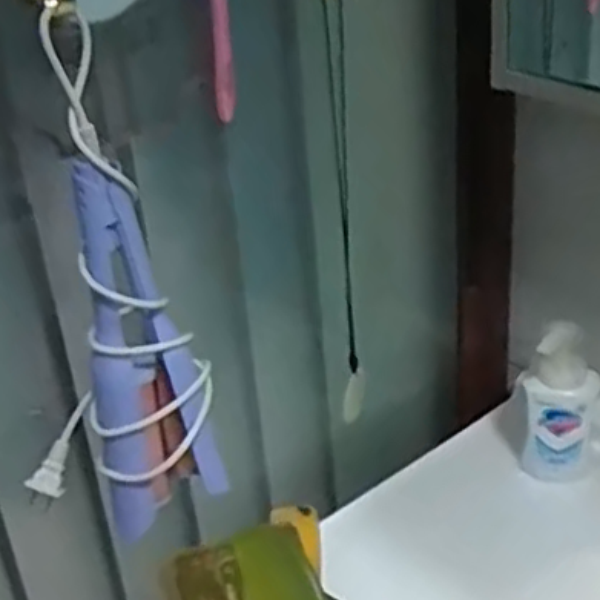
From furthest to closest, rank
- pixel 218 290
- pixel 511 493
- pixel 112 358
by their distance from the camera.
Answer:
pixel 511 493 → pixel 218 290 → pixel 112 358

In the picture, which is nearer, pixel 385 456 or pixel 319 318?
pixel 319 318

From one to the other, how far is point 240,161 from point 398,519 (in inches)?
14.13

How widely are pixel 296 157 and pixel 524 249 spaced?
0.323 meters

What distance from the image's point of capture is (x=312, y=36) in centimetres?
70.6

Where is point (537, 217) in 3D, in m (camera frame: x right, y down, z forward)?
(0.244, -0.085, 0.930)

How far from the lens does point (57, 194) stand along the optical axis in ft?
2.116

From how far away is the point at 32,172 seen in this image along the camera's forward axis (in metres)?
0.630

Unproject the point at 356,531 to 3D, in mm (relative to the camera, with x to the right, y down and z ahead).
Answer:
(51, 206, 814)

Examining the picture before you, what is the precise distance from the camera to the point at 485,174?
0.881 metres

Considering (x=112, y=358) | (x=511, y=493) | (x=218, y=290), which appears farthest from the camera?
(x=511, y=493)

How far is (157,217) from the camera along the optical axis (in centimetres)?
70.6

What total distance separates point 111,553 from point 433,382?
0.360m

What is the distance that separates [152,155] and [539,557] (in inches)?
19.07

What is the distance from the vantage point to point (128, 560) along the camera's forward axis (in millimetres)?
772

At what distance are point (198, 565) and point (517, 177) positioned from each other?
0.483 metres

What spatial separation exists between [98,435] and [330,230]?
0.269m

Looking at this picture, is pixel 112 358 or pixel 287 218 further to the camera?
pixel 287 218

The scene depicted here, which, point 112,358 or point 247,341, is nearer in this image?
point 112,358

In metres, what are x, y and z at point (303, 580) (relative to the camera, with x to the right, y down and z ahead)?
(0.002, 0.216, 0.704)

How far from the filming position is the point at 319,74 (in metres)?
0.725

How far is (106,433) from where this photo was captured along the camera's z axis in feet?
2.191

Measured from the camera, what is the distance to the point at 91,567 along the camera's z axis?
0.804m
